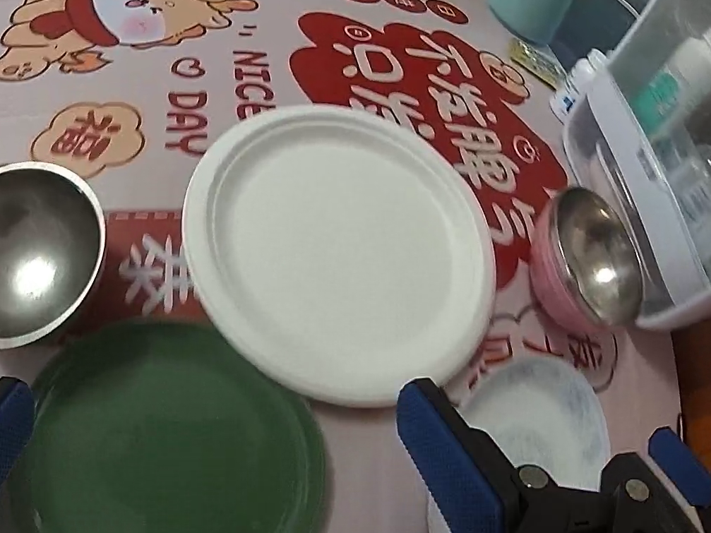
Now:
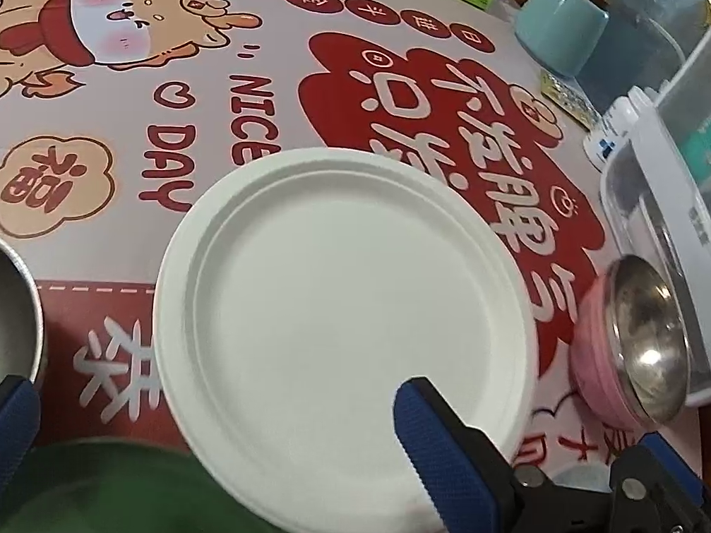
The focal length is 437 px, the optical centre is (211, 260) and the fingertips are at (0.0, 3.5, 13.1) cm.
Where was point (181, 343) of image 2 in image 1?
[205, 252]
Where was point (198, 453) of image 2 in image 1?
[223, 332]
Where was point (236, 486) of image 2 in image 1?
[252, 352]
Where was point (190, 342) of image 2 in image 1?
[211, 249]
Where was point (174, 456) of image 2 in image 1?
[205, 333]
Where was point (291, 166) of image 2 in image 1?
[283, 120]
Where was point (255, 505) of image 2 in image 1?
[267, 367]
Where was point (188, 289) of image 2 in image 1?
[207, 210]
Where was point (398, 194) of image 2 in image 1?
[373, 141]
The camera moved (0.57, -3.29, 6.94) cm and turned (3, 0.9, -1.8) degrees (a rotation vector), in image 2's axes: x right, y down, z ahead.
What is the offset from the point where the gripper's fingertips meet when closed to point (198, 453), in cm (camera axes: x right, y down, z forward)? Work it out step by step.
In image 1: (223, 332)
Lens distortion: too large to triangulate
Estimated depth: about 17.4 cm
Right of the camera: about -0.6 cm
Down from the camera: about 8.3 cm
From the fingertips = (right, down, depth) - fingertips = (-0.6, 8.3, 17.4) - (0.0, 3.5, 13.1) = (-0.6, 4.8, 4.3) cm
Is that point where the fingertips would close? no
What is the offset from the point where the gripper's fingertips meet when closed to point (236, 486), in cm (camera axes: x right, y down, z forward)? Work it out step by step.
In image 1: (252, 352)
Lens distortion: too large to triangulate
Estimated depth: about 16.9 cm
Right of the camera: about 1.1 cm
Down from the camera: about 9.7 cm
From the fingertips = (right, down, depth) - fingertips = (1.1, 9.7, 16.9) - (0.0, 3.5, 13.1) = (1.1, 6.2, 3.8) cm
Is that point where the fingertips would close? no
